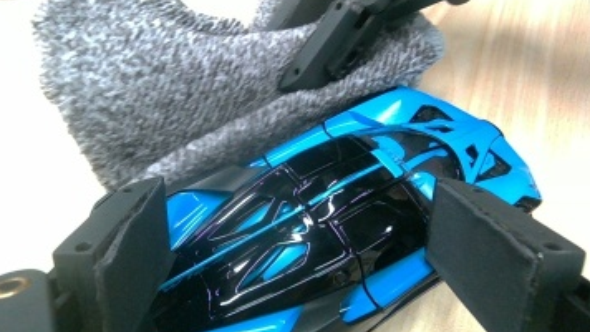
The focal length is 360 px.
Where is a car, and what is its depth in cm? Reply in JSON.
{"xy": [299, 226], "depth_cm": 9.5}
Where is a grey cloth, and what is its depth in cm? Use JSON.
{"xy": [161, 73], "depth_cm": 11.7}
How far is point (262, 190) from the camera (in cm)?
10.4
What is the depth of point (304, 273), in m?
0.091
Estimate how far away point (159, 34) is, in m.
0.118
